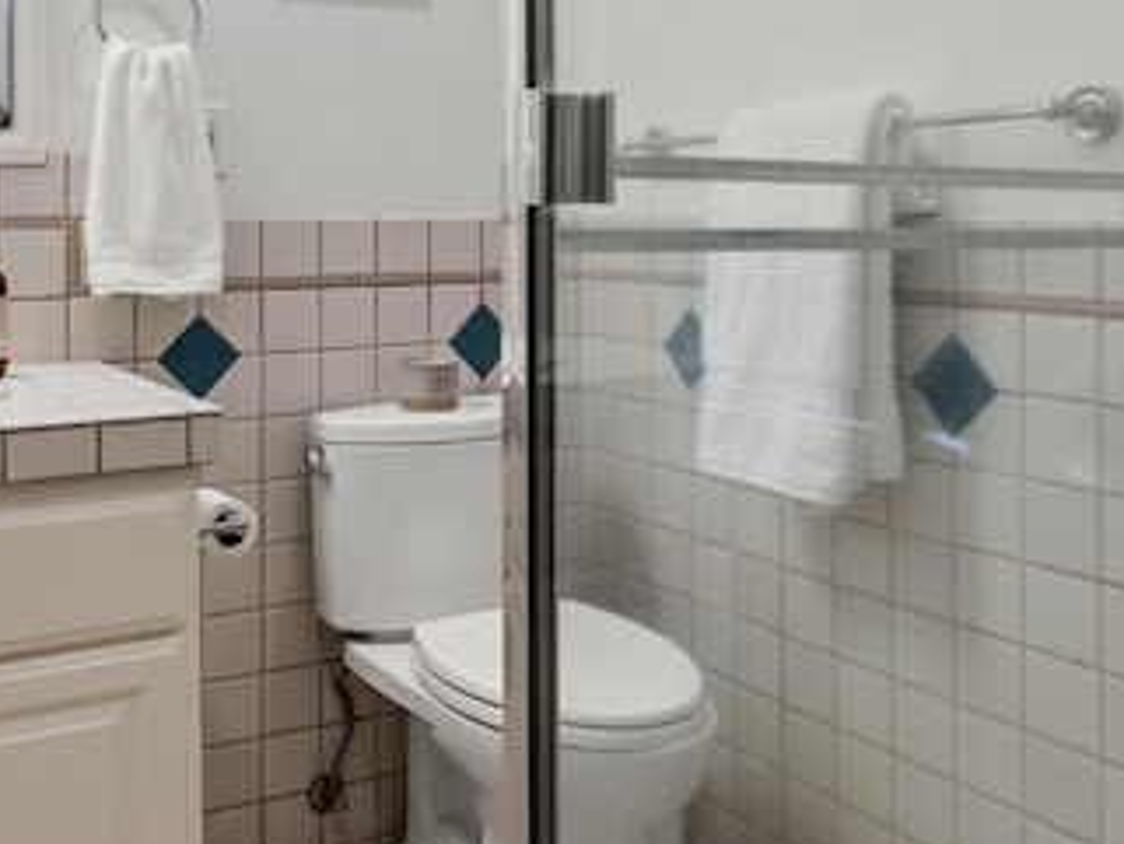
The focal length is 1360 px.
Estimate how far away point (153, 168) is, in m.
1.919
